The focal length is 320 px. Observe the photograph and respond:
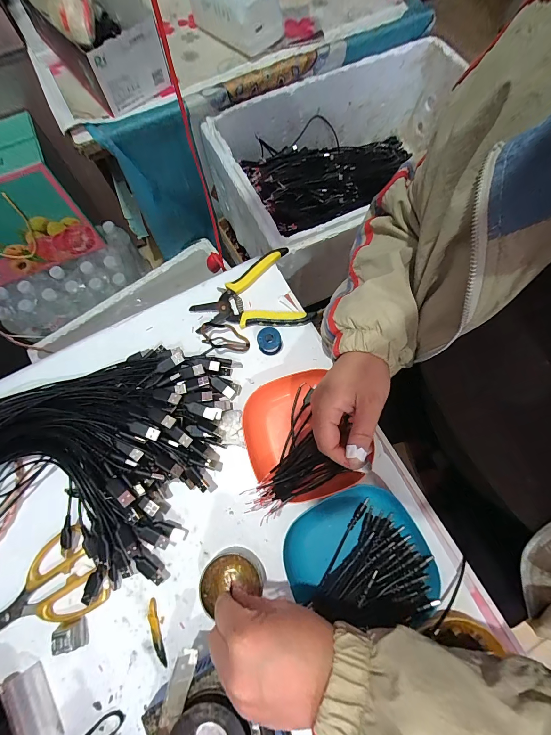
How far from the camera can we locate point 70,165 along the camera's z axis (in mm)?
747

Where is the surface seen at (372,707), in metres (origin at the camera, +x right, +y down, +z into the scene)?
(0.061, 0.214, 0.201)

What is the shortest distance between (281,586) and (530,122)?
0.434m

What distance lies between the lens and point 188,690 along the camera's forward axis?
287mm

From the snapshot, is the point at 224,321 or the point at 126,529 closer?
the point at 126,529

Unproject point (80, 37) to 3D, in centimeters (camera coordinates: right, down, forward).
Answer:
(-31.4, -53.0, 51.4)

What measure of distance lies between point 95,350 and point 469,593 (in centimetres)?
52.6

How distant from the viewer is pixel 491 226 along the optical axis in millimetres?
192

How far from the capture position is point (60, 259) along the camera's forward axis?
0.795 meters

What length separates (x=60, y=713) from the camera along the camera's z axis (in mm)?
323

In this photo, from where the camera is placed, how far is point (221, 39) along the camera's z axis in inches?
21.68

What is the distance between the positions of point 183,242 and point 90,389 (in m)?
0.560

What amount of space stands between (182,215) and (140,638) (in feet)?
2.540

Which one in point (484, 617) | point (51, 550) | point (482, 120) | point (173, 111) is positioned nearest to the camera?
point (482, 120)

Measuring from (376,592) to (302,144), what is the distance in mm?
775

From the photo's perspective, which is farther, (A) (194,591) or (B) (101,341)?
(B) (101,341)

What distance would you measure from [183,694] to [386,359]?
353 mm

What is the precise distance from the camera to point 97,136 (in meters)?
0.518

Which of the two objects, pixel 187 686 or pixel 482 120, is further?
pixel 187 686

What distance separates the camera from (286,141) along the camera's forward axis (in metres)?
0.690

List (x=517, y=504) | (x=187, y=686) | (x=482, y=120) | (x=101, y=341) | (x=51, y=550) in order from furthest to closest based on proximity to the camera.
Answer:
1. (x=101, y=341)
2. (x=51, y=550)
3. (x=187, y=686)
4. (x=517, y=504)
5. (x=482, y=120)

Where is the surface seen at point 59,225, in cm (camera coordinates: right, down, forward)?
(-48.5, -31.8, 71.7)

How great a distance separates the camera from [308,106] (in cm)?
64.0
